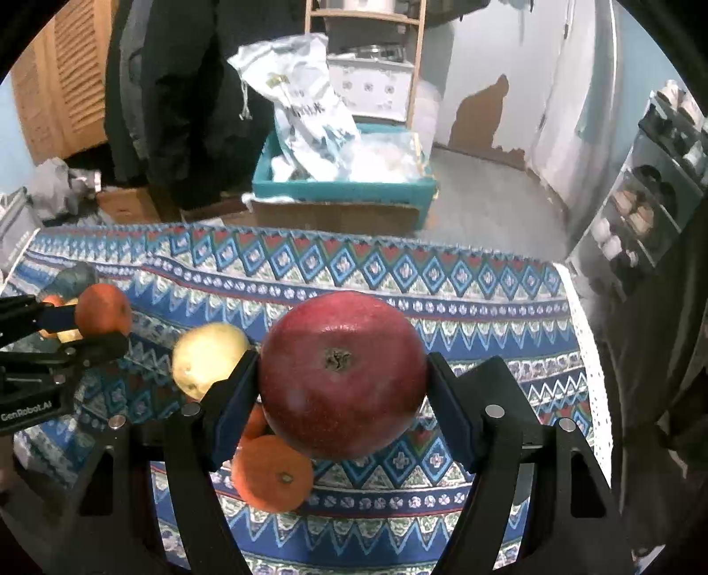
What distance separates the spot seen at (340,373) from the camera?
87 mm
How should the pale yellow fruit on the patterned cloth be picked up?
Close the fingers gently around its sides and lift it slowly so it doesn't bruise or roll away.
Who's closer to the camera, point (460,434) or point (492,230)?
Point (460,434)
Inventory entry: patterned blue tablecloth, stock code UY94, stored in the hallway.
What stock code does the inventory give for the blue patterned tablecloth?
The stock code given for the tablecloth is UY94.
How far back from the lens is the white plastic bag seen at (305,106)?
468 mm
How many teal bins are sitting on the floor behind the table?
There is one teal bin behind the table.
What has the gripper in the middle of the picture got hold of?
It is holding a large, round, dark red fruit that looks like a pomegranate.
